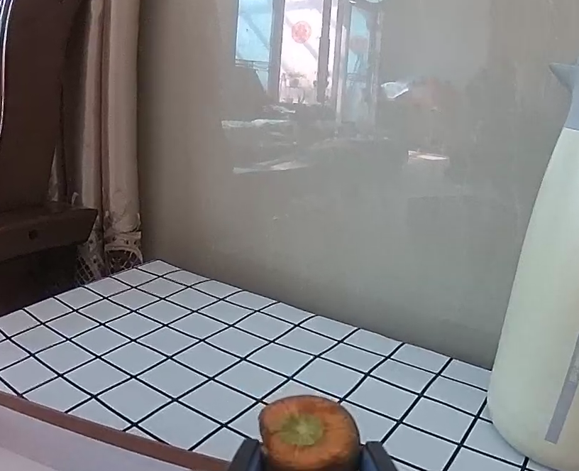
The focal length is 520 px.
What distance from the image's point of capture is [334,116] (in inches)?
20.15

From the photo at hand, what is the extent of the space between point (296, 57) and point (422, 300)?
0.274 meters

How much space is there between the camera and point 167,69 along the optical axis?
62.9 cm

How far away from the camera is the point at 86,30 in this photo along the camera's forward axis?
2.010ft

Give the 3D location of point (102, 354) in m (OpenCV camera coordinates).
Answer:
(-0.158, 0.096, 0.418)

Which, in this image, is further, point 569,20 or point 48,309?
point 48,309

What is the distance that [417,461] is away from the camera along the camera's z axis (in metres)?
0.310

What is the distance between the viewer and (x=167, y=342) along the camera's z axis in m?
0.446

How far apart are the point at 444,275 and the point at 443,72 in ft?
0.608

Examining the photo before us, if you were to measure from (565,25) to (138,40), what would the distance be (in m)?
0.508

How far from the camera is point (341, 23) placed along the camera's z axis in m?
0.489

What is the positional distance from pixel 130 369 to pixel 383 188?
0.279 metres

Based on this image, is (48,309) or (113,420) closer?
(113,420)

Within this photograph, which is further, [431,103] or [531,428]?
[431,103]

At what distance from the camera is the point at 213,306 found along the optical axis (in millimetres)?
523

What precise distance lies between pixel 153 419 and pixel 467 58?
383mm

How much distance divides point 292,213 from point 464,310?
0.205 meters

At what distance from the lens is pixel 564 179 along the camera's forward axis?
290mm

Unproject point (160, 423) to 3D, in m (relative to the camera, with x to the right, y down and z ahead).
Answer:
(-0.089, 0.125, 0.336)

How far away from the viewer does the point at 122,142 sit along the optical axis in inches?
25.41

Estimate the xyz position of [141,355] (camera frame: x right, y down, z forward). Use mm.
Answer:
(-124, 97, 422)

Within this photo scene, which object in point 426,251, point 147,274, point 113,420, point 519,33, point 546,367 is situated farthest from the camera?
point 147,274

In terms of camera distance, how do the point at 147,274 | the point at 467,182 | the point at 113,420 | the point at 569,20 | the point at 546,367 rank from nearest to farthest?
1. the point at 546,367
2. the point at 113,420
3. the point at 569,20
4. the point at 467,182
5. the point at 147,274
